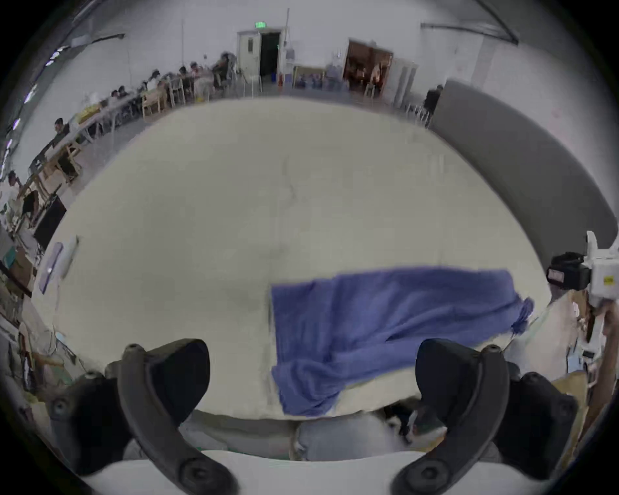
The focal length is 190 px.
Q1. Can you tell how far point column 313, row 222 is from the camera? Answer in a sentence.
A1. The camera sees point column 313, row 222 at a depth of 33.1 centimetres.

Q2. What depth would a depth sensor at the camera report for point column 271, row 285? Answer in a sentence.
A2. Seen from the camera, point column 271, row 285 lies at a depth of 25.5 centimetres.

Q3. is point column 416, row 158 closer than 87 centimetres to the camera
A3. yes

